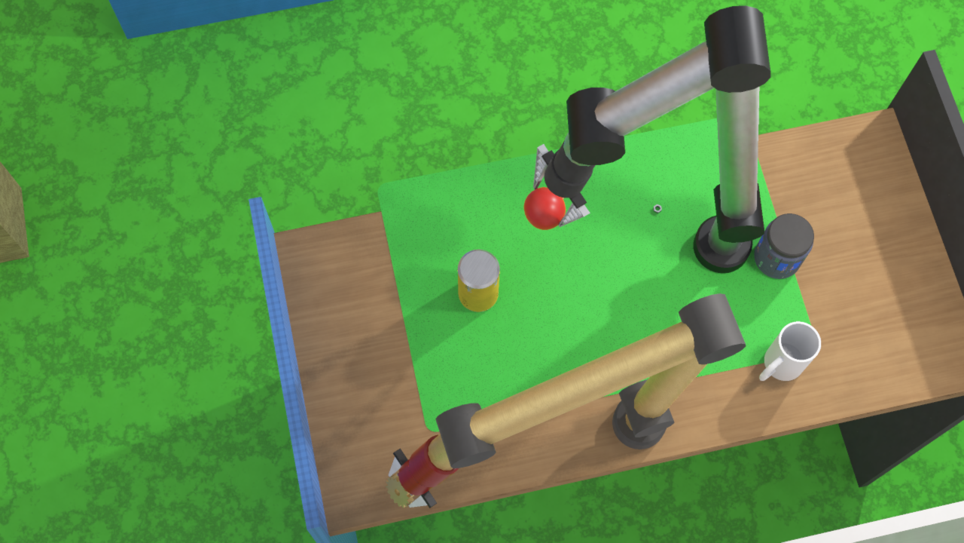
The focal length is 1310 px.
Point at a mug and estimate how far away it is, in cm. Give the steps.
Location: (796, 346)
Opposite edges: (773, 376), (811, 326)
Apparent size = √((811 - 773)² + (376 - 326)²) = 63 px
Real size ≈ 10.5 cm
Depth = focal length · real size / apparent size = 1310 · 10.5 / 63 = 218.3 cm
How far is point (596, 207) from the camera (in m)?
2.22
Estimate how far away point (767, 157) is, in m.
2.26
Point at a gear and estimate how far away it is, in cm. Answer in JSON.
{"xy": [398, 492], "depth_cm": 197.8}
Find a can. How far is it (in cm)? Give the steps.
Location: (478, 280)
Opposite edges: (458, 280), (498, 280)
Apparent size = 498 - 458 = 40 px
Real size ≈ 6.4 cm
Depth = focal length · real size / apparent size = 1310 · 6.4 / 40 = 209.6 cm
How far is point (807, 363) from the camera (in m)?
2.04
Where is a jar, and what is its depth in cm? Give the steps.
Location: (784, 246)
Opposite edges: (767, 275), (801, 216)
Apparent size = √((801 - 767)² + (275 - 216)²) = 68 px
Real size ≈ 11.6 cm
Depth = focal length · real size / apparent size = 1310 · 11.6 / 68 = 223.5 cm
